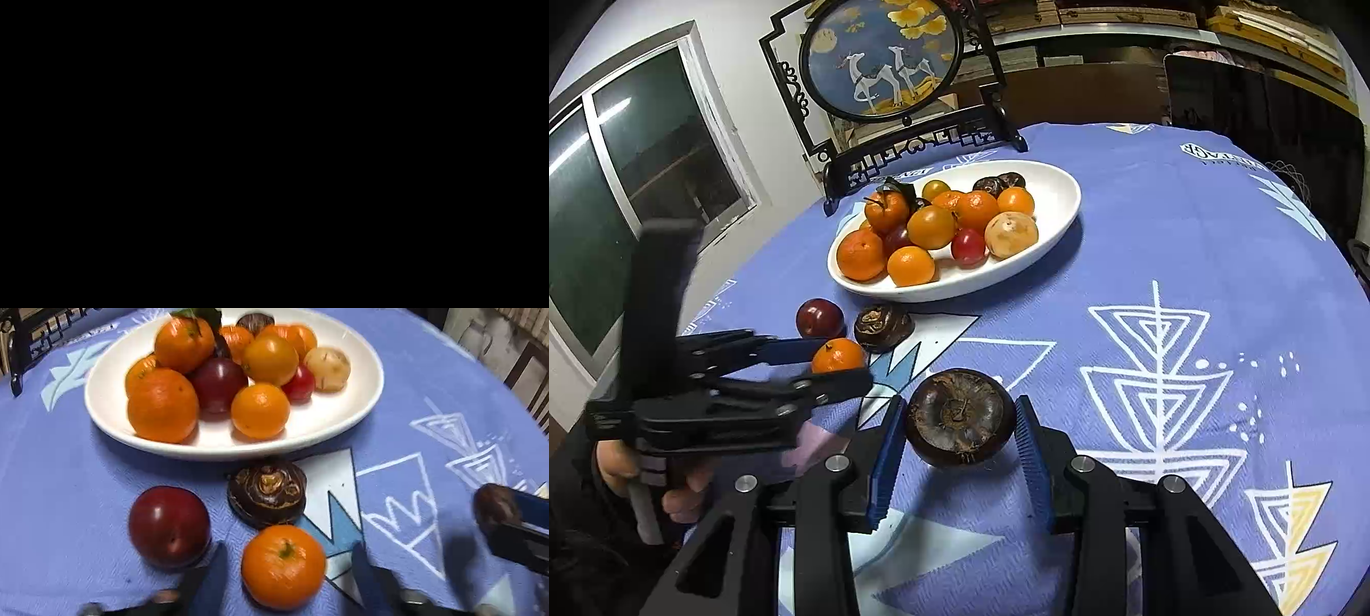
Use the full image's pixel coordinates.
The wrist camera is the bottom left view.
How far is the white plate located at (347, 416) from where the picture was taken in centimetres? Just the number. 16
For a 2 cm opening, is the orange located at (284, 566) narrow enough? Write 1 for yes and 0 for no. 0
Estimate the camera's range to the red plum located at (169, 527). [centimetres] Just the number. 10
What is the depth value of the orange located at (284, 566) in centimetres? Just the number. 10
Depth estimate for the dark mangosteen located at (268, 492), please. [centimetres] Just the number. 13
